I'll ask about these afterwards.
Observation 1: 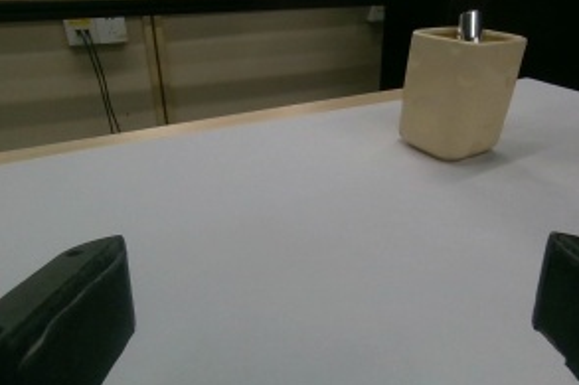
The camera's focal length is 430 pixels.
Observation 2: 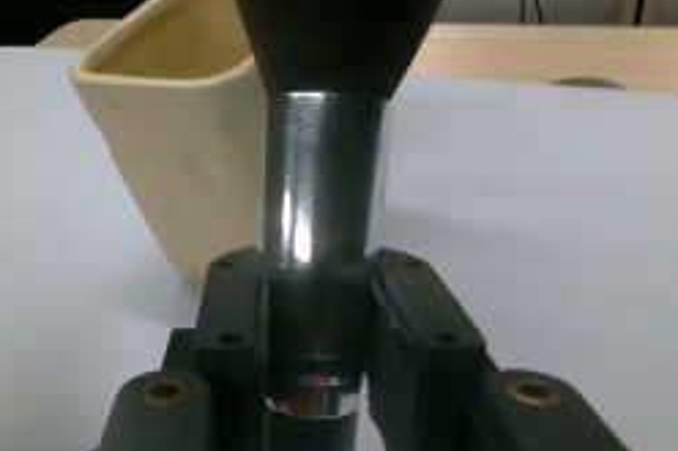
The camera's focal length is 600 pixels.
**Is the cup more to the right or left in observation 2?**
Left.

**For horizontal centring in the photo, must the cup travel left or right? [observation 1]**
Left.

